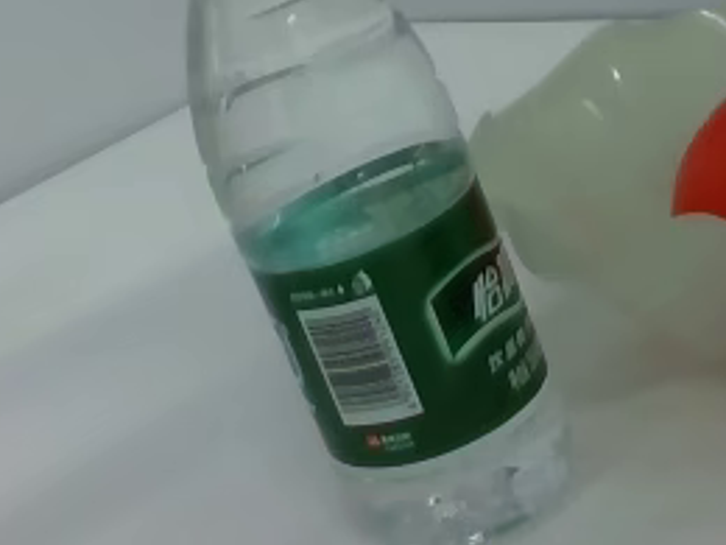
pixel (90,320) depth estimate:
0.690 meters.
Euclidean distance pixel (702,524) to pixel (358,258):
0.099 meters.
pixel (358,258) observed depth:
0.384 meters.
